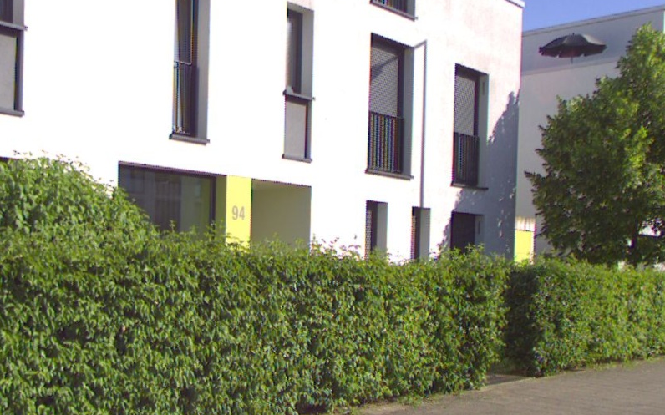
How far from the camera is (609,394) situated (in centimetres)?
1008

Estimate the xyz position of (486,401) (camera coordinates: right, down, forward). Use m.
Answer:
(1.53, 1.92, 8.99)

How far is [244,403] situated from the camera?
6891 mm

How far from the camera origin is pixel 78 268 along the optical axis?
5453mm

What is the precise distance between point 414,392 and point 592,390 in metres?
2.38

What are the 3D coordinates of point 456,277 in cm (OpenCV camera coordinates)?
(131, 76, 969)

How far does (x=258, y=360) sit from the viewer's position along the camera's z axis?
22.9ft

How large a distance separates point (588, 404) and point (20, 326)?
6.30 metres

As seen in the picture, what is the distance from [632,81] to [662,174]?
2.70 m

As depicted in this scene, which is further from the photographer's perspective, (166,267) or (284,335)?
(284,335)

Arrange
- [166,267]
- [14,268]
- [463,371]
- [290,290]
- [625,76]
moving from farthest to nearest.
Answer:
1. [625,76]
2. [463,371]
3. [290,290]
4. [166,267]
5. [14,268]

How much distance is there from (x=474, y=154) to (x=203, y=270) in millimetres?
12982

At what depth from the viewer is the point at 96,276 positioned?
556 cm

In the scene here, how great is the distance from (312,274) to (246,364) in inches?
45.1

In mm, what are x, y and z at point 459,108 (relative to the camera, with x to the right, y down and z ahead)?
(2448, -1891, 18064)

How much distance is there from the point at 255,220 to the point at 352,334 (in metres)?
6.62

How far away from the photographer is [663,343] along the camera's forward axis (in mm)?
15803

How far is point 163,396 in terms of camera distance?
6059 millimetres

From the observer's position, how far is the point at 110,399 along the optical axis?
5.73 meters

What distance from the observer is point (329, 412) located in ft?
25.3

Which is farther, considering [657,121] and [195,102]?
[657,121]

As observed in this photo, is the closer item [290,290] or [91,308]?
[91,308]

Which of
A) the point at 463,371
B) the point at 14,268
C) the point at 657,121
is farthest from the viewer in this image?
the point at 657,121
